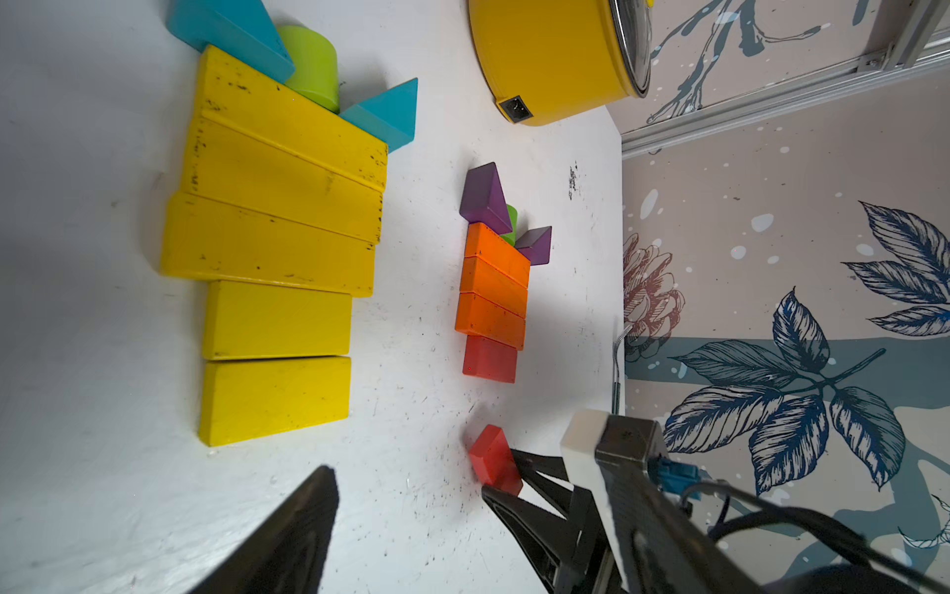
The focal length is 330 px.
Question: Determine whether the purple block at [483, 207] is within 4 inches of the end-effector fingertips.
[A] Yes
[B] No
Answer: [B]

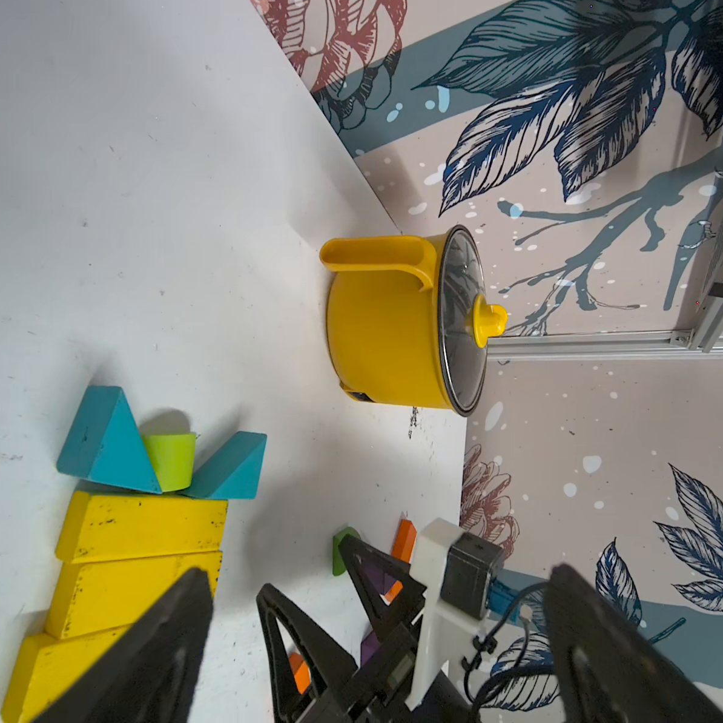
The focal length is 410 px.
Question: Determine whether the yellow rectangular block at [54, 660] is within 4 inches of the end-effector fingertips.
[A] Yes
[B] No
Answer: [B]

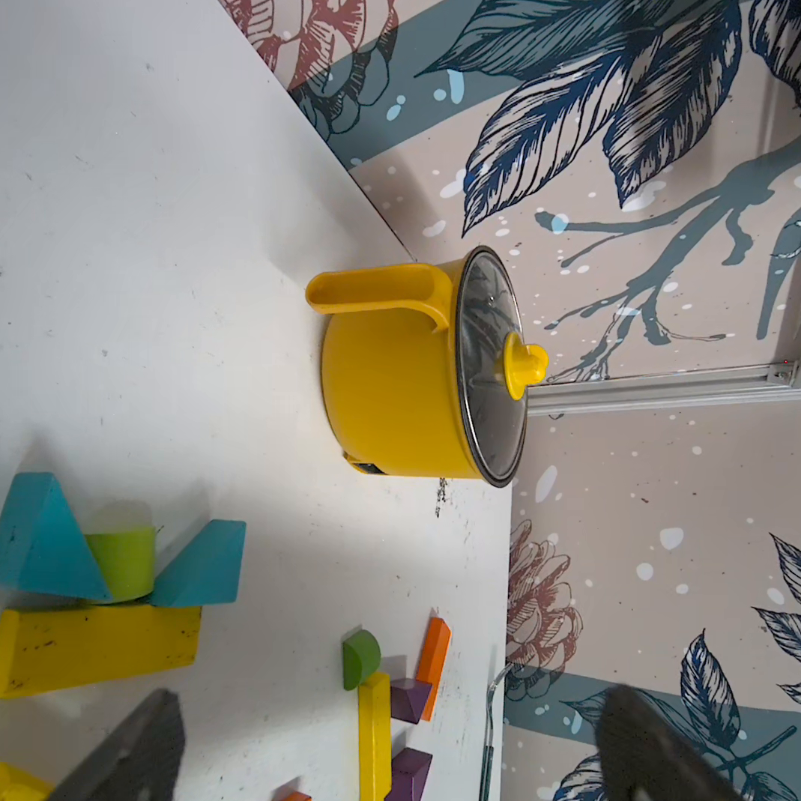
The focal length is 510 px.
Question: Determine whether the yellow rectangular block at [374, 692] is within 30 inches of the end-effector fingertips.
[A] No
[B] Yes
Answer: [B]

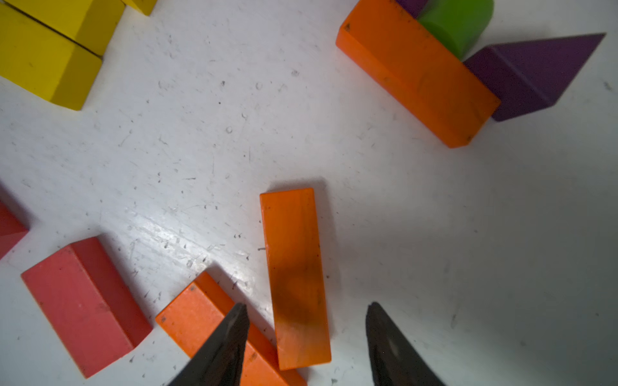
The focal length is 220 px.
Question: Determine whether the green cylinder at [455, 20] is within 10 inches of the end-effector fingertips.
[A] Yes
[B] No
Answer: [A]

